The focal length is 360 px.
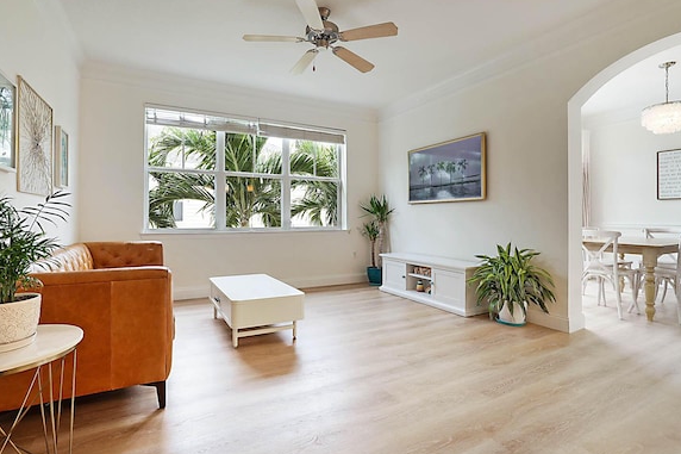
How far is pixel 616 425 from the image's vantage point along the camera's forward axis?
6.18 feet

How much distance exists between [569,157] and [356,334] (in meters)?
2.49

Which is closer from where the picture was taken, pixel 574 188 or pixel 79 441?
pixel 79 441

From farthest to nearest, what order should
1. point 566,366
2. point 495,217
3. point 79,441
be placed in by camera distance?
point 495,217 → point 566,366 → point 79,441

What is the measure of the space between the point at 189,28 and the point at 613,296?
5.79 meters

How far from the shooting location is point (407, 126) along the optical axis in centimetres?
533

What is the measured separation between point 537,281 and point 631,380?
4.08 feet

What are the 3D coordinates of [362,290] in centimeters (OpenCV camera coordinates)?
(31, 90, 520)

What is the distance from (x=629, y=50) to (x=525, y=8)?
860 millimetres

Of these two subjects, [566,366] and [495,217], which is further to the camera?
[495,217]

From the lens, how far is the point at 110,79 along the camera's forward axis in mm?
4081

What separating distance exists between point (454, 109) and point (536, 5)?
168cm

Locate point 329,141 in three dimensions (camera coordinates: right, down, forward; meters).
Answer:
(-0.18, -1.33, 5.58)

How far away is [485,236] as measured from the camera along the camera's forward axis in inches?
165

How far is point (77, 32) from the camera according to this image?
3251mm

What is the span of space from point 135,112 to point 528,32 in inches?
170

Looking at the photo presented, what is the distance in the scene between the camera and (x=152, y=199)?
4.50 m

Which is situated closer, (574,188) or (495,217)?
(574,188)

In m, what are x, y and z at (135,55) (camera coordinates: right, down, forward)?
(-2.20, -1.83, 3.77)

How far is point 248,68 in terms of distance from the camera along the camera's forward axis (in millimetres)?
4114

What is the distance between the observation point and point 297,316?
10.1ft

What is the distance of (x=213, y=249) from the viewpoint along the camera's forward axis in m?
4.75

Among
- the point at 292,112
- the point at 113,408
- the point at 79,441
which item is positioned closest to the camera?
the point at 79,441
